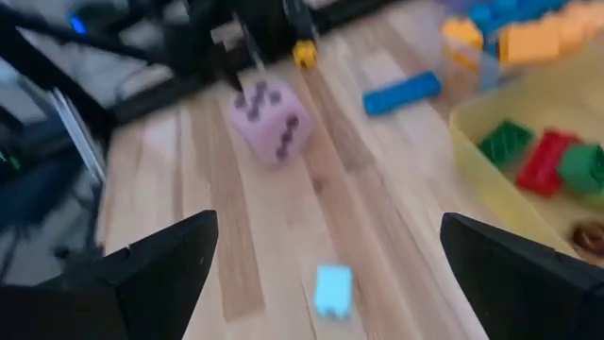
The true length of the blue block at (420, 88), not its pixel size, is 0.098 m.
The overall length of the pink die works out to 0.106 m.
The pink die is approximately 0.075 m in width.
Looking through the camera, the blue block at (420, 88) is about 0.392 m away.
